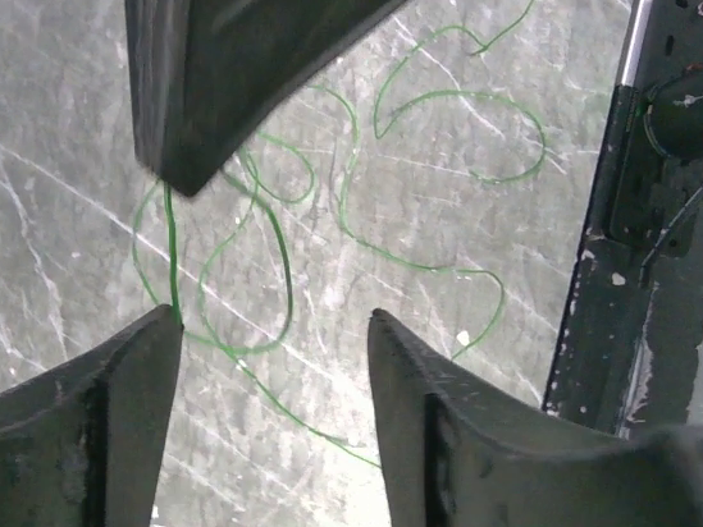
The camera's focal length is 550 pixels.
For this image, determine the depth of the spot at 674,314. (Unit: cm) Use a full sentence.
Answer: The distance between the lens and the spot at 674,314 is 44.9 centimetres.
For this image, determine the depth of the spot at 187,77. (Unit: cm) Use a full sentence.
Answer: The distance between the lens and the spot at 187,77 is 9.8 centimetres.
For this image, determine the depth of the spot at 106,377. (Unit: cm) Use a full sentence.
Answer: The distance between the lens and the spot at 106,377 is 9.0 centimetres.
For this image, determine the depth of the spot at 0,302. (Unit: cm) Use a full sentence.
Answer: The distance between the lens and the spot at 0,302 is 33.4 centimetres.
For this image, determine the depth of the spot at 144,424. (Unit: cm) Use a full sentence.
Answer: The distance between the lens and the spot at 144,424 is 11.1 centimetres.
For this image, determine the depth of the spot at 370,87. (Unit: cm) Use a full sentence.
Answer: The distance between the lens and the spot at 370,87 is 39.5 centimetres.
